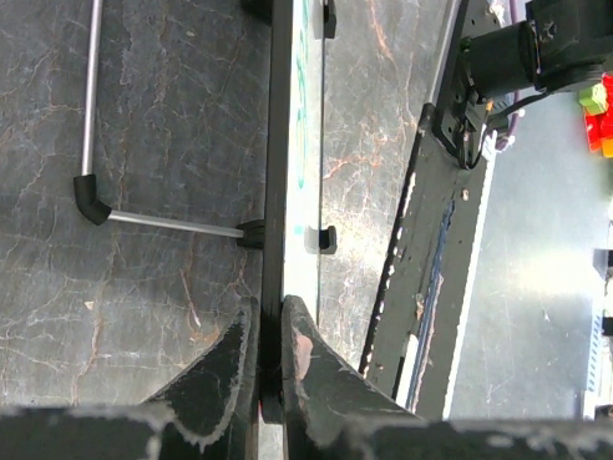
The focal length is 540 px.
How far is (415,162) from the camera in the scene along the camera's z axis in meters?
0.483

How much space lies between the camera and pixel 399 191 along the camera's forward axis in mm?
461

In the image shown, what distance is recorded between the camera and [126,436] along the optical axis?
0.037 metres

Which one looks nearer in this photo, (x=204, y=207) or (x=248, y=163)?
(x=204, y=207)

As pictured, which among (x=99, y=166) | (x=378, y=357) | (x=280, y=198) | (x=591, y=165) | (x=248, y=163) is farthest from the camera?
(x=591, y=165)

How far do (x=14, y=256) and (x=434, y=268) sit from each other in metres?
0.354

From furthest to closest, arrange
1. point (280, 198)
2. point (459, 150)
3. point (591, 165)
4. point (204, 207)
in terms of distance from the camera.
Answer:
point (591, 165) > point (459, 150) > point (204, 207) > point (280, 198)

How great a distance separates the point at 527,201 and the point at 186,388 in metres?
0.634

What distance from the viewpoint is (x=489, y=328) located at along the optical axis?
0.552 metres

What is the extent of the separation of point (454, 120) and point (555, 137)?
0.292m

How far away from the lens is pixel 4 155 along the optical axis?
236mm

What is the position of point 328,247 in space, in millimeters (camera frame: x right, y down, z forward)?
(13, 11, 347)

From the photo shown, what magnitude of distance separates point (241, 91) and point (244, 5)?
0.059m

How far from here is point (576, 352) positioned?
0.725m

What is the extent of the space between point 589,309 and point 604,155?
27.1cm

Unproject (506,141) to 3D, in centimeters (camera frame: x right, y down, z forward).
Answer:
(22.2, -9.8, 61.4)

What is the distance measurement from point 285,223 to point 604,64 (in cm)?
43.7

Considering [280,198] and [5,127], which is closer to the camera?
[280,198]

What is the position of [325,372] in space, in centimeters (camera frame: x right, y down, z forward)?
(0.3, 2.4, 9.2)

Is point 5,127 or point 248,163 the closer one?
point 5,127

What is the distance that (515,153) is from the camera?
640 millimetres

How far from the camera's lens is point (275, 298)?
5.26 inches

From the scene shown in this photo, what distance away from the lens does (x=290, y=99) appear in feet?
0.468
